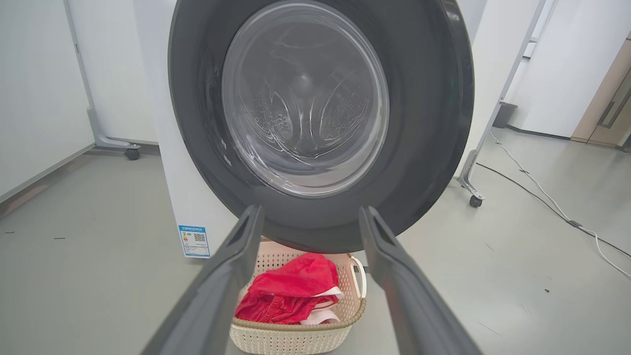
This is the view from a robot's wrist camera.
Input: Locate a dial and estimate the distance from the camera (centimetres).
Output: no dial in this image
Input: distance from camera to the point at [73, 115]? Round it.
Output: 94 cm
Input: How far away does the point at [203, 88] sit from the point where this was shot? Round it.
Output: 44 cm
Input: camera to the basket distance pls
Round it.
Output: 45 cm
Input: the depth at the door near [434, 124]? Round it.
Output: 28 cm
